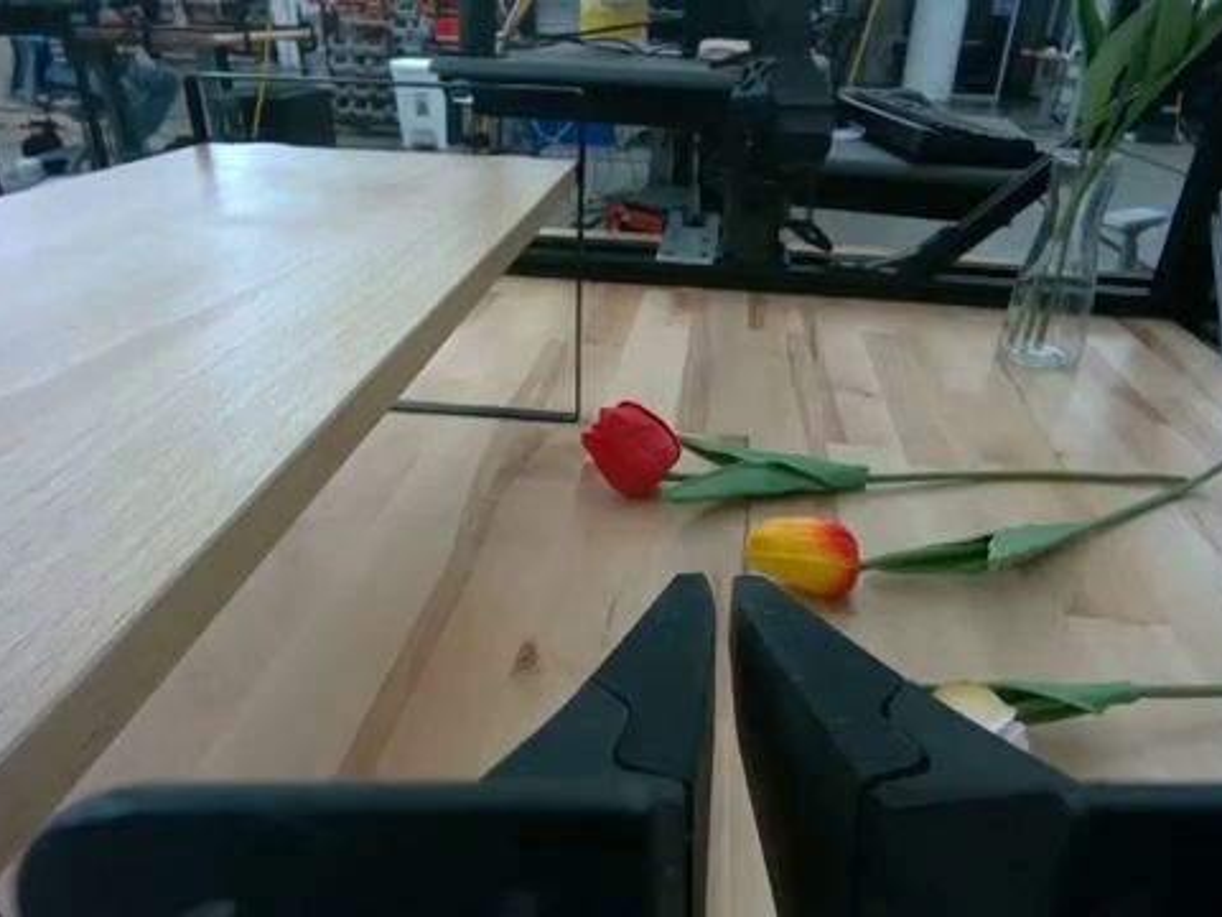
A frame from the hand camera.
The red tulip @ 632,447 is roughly 4 cm across.
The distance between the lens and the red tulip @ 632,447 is 40 cm.
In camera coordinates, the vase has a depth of 56 cm.
